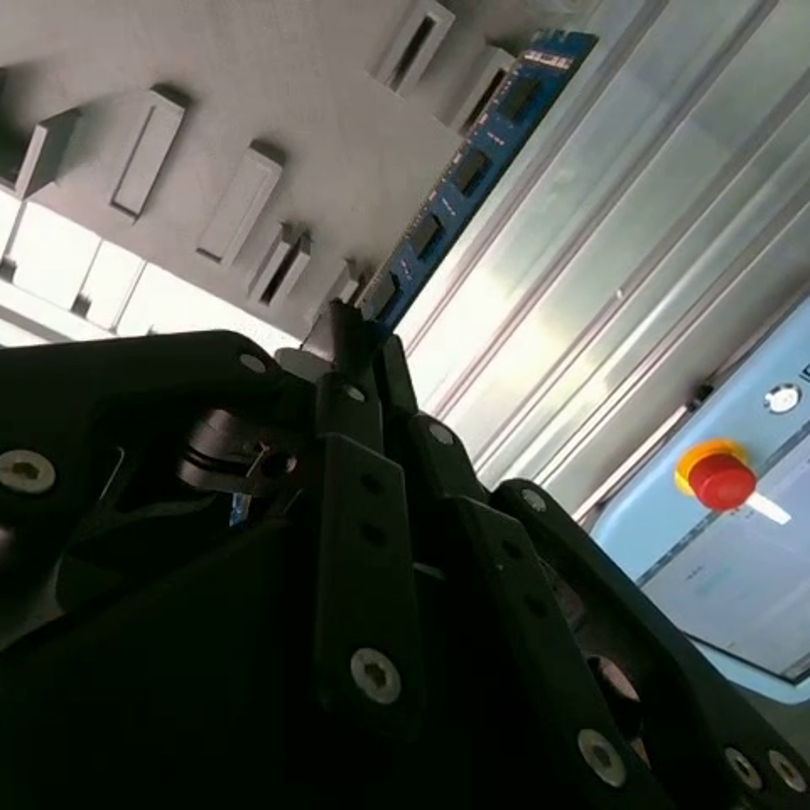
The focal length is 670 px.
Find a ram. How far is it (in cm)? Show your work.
Location: (480, 142)
Endpoints: (369, 316), (569, 32)
Size in pixels = √((569 − 369)² + (316 − 32)²) = 347 px
Physical size ≈ 7.8 cm
Distance from the camera = focal length × physical size ÷ size in pixels = 670 × 7.8 ÷ 347 = 15.1 cm
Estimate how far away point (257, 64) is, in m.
0.281
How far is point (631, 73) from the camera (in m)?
0.287
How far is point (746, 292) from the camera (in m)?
0.339
